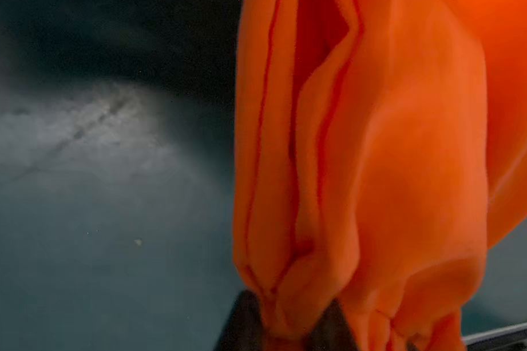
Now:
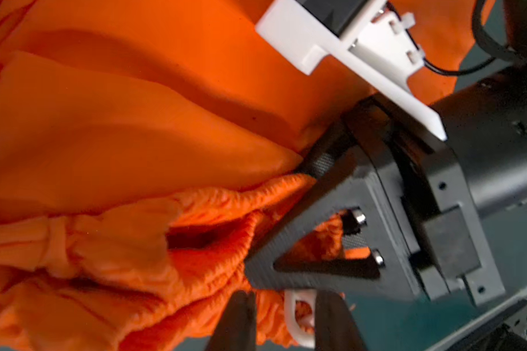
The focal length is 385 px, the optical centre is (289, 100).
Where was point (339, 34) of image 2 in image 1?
moved
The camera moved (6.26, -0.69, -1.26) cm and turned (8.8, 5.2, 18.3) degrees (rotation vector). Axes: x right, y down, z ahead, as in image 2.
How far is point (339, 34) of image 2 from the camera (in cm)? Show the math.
Match in image 1: it moved, so can't triangulate
Estimated depth ≈ 15.6 cm
